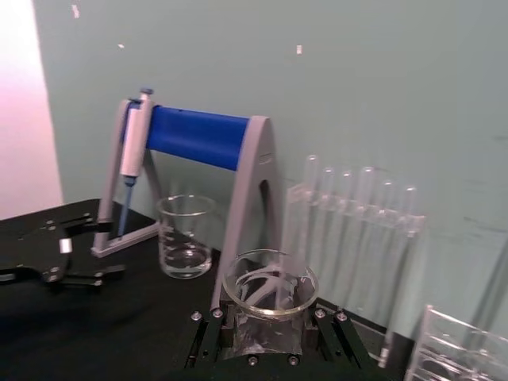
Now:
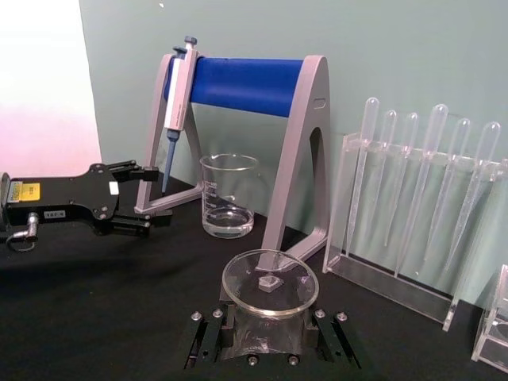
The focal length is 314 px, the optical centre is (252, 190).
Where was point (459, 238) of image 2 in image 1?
[393, 279]
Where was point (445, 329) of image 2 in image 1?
[381, 366]
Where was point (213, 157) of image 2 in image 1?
[171, 198]
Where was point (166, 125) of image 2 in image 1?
[122, 172]
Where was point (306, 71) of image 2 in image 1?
[252, 130]
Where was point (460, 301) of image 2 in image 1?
[397, 335]
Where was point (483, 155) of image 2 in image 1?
[405, 210]
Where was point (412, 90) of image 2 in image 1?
[348, 147]
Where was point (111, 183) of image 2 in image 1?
[62, 241]
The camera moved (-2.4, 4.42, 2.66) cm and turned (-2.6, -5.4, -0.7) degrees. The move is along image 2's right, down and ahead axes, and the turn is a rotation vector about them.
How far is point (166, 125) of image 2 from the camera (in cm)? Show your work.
Same point in image 1: (122, 172)
Lens distortion: small
Without the rotation = (122, 172) rotated by (2.6, 5.4, 0.7) degrees = (155, 157)
Parallax in y = 157 − 125 = 32 px
Pixels from centre = 157 − 190 = -33 px
Depth = (focal length × move down − pixels from centre × move ahead) ÷ parallax = (314 × 4.42 − (-33) × 2.66) ÷ 32 = (1387.88 − (-87.78)) ÷ 32 = 1475.66 ÷ 32 = 46.1 cm
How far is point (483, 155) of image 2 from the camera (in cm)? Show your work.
Same point in image 1: (405, 210)
Lens distortion: small
Without the rotation = (405, 210) rotated by (2.6, 5.4, 0.7) degrees = (443, 199)
Parallax in y = 199 − 155 = 44 px
Pixels from centre = 199 − 190 = 9 px
Depth = (focal length × move down − pixels from centre × move ahead) ÷ parallax = (314 × 4.42 − 9 × 2.66) ÷ 44 = (1387.88 − 23.94) ÷ 44 = 1363.94 ÷ 44 = 31.0 cm
